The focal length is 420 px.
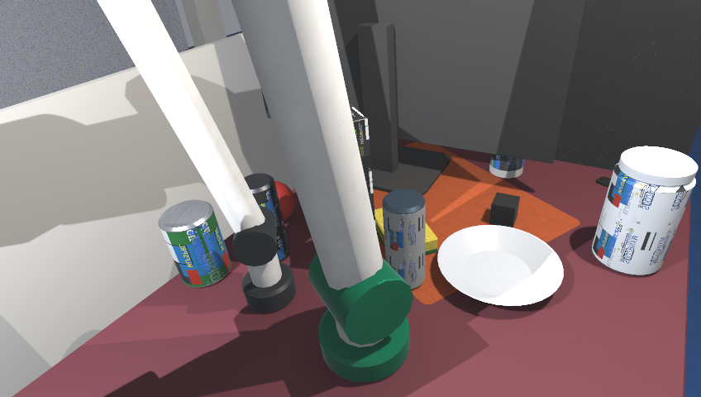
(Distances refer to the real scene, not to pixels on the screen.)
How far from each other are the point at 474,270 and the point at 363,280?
9.50 inches

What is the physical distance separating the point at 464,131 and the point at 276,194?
1.132 ft

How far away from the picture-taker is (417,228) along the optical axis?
1.670 ft

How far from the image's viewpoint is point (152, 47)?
0.375m

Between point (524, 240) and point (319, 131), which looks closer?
point (319, 131)

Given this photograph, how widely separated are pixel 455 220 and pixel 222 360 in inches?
16.03

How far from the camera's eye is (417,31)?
672mm

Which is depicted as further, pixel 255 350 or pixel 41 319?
pixel 41 319

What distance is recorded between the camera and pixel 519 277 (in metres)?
0.560

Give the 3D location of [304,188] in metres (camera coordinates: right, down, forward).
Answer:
(-0.037, -0.008, 0.339)

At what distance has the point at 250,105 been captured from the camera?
3.618 ft

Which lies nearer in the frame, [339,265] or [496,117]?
[339,265]

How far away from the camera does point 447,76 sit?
68.4 centimetres

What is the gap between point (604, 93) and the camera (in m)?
0.952

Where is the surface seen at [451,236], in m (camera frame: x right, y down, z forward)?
(0.149, 0.055, 0.614)

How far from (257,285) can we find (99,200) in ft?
1.612

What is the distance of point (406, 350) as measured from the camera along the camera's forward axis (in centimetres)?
46.7
